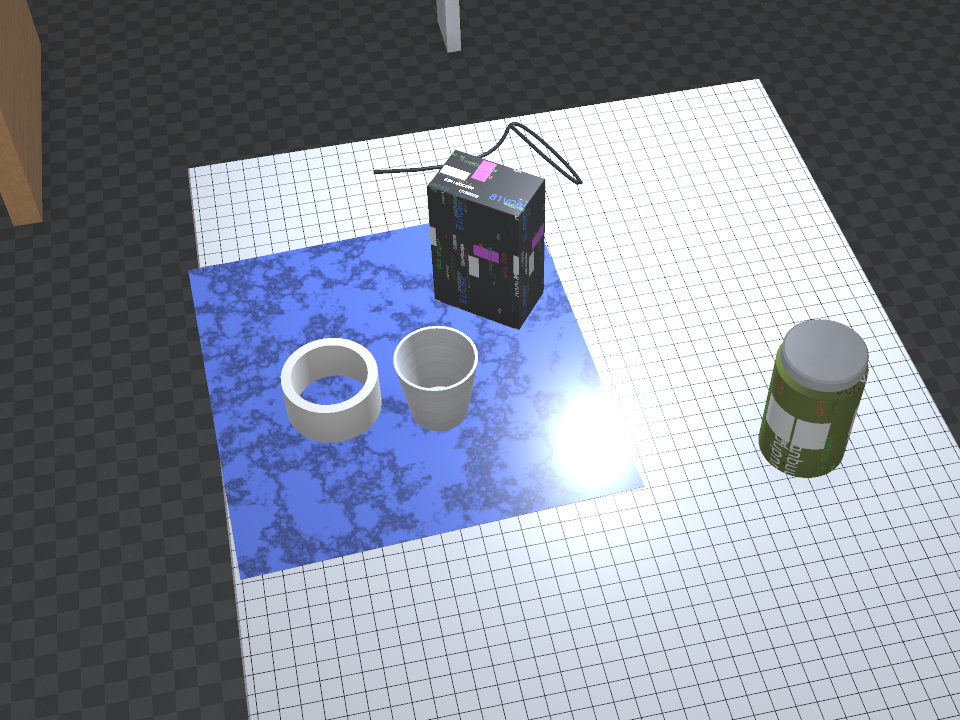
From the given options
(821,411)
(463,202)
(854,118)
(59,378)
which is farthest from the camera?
(854,118)

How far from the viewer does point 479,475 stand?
1.331 m

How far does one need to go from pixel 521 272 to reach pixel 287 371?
254 mm

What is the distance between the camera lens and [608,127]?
1654mm

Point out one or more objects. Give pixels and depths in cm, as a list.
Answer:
- jar (813,398): 122.4 cm

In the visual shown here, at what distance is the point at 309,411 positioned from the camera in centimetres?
132.6

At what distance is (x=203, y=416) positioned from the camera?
100.82 inches

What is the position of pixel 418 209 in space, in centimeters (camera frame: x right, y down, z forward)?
(-7.0, -17.2, 157.1)

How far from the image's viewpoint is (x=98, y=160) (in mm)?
3026

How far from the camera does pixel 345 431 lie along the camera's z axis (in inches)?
53.17

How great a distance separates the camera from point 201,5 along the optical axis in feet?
11.100

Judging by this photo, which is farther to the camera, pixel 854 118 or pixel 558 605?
pixel 854 118

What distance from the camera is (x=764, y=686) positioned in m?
1.183

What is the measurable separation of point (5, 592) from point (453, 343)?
1.310 meters

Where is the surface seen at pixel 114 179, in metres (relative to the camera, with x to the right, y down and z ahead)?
(-0.792, -0.391, 2.985)

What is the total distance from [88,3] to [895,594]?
2.767m

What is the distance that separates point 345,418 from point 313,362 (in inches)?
3.37

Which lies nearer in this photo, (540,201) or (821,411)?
(821,411)
